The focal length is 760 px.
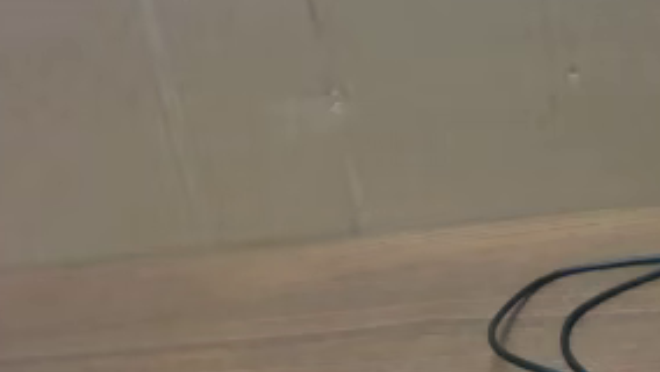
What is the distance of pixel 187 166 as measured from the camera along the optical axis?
2.226 feet

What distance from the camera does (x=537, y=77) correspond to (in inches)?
22.70

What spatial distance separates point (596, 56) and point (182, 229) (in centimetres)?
38.6

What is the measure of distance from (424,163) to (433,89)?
0.062 m

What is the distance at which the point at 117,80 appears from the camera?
26.29 inches

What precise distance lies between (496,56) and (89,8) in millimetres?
329

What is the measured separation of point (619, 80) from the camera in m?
0.561

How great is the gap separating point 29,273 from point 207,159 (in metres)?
0.237

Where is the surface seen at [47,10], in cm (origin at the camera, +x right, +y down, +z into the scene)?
(-22.3, -14.0, 66.3)

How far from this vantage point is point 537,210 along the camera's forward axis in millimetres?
612

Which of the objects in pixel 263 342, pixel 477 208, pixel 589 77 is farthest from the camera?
pixel 477 208

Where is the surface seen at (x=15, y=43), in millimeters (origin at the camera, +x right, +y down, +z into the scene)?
(-255, -116, 680)

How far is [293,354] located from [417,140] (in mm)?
210

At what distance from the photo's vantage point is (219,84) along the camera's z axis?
2.121 ft

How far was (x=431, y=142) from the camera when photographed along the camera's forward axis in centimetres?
61.6

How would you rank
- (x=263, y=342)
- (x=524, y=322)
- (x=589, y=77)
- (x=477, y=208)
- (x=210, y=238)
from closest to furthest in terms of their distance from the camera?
1. (x=524, y=322)
2. (x=263, y=342)
3. (x=589, y=77)
4. (x=477, y=208)
5. (x=210, y=238)

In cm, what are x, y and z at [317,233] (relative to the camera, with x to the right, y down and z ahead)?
(-0.8, 4.3, 66.9)

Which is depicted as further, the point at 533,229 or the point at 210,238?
the point at 210,238

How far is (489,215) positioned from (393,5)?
0.606 feet

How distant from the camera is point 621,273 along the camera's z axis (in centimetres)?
49.7

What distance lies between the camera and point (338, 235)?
0.665 meters

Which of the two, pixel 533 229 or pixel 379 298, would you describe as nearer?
pixel 379 298

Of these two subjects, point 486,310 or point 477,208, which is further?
point 477,208
